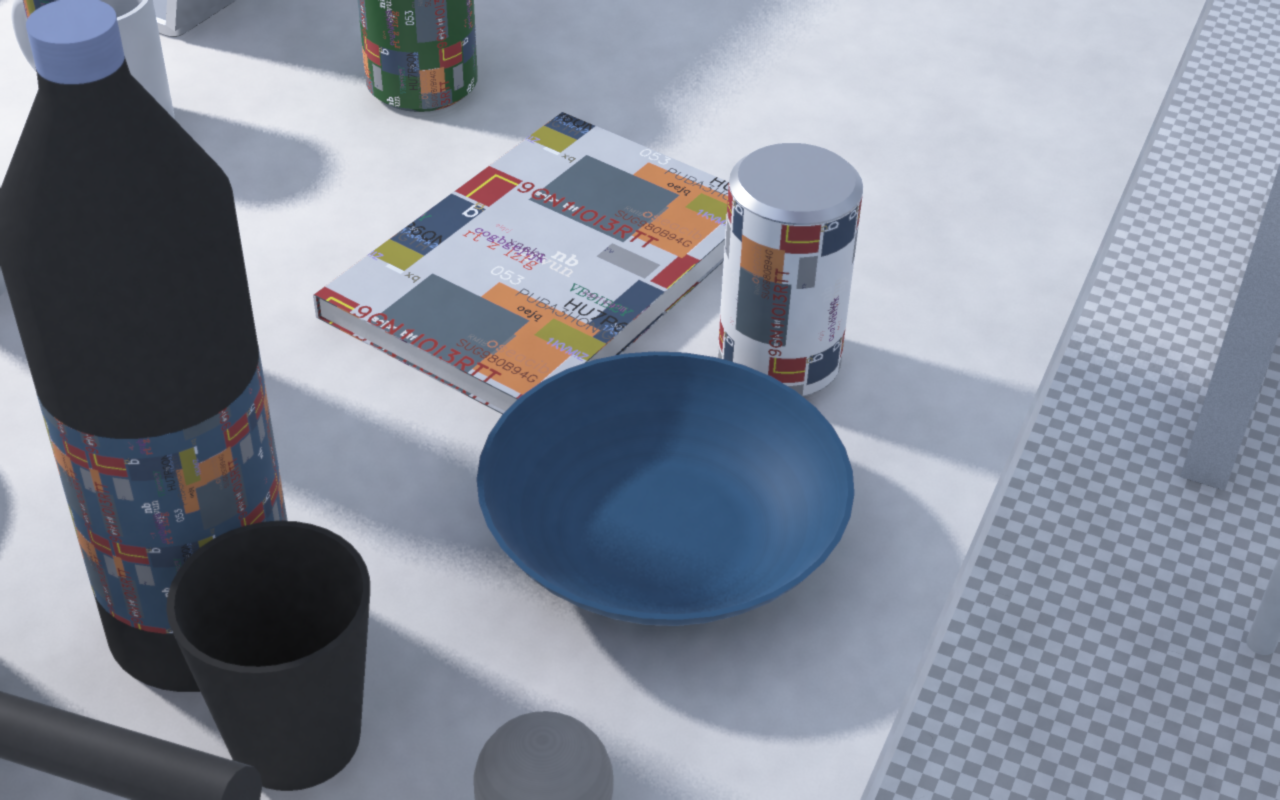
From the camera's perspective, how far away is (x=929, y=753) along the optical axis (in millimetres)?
1631

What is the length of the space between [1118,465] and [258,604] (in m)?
1.344

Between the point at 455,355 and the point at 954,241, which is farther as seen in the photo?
the point at 954,241

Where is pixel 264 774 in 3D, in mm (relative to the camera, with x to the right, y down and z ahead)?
(-156, 156, 739)

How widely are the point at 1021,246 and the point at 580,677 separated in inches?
15.99

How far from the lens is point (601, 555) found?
2.772 ft

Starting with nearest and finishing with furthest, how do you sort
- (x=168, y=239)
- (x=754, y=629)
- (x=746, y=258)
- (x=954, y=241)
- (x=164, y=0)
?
(x=168, y=239), (x=754, y=629), (x=746, y=258), (x=954, y=241), (x=164, y=0)

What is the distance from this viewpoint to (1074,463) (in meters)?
1.915

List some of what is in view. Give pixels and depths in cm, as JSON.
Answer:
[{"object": "can", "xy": [789, 263], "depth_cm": 86.8}, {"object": "bottle", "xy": [133, 330], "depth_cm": 64.6}]

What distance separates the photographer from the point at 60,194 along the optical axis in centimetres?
62.1

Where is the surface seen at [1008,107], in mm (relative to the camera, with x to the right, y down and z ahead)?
(237, -188, 1143)

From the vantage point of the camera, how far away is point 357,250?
1.020 metres

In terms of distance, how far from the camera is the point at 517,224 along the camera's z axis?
1.013 metres

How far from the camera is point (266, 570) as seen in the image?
0.745m

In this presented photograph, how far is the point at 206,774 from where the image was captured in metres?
0.582

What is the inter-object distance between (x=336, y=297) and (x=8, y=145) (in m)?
0.276

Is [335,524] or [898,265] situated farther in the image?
[898,265]

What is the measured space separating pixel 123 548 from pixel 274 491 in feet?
0.218
